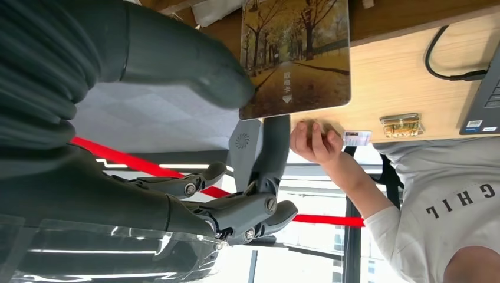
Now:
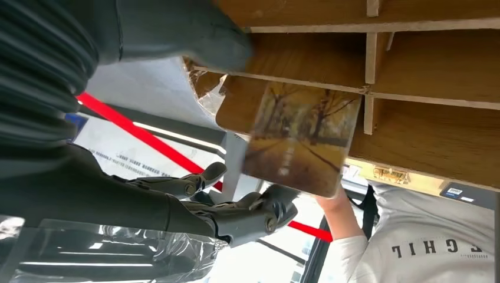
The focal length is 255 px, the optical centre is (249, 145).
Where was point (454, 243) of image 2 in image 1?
[489, 188]
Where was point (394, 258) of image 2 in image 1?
[432, 220]
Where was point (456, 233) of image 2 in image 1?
[488, 176]
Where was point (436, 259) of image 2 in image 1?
[475, 209]
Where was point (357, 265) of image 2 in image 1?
[396, 237]
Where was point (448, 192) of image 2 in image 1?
[468, 127]
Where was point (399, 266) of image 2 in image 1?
[440, 227]
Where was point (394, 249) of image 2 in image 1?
[429, 210]
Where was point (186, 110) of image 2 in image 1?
[184, 139]
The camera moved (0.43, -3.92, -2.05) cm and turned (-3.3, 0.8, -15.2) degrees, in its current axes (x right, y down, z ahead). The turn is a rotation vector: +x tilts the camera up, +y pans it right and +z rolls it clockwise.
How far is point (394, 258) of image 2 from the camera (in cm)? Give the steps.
In image 1: (432, 220)
Lens distortion: small
Corrected for the turn = (432, 220) rotated by (3.3, -0.8, 15.2) degrees = (400, 247)
Disparity in y = 247 - 258 = -11 px
Pixels from centre = 247 - 145 = 102 px
Depth = (focal length * move down - pixels from centre * move ahead) / disparity = (255 * (-3.92) - 102 * (-2.05)) / (-11) = (-999.6 - (-209.1)) / (-11) = -790.5 / (-11) = 71.9 cm
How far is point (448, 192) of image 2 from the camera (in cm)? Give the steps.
In image 1: (468, 127)
Lens distortion: small
Corrected for the turn = (468, 127) rotated by (3.3, -0.8, 15.2) degrees = (461, 170)
Disparity in y = 170 - 192 = -22 px
Pixels from centre = 170 - 145 = 25 px
Depth = (focal length * move down - pixels from centre * move ahead) / disparity = (255 * (-3.92) - 25 * (-2.05)) / (-22) = (-999.6 - (-51.25)) / (-22) = -948.35 / (-22) = 43.1 cm
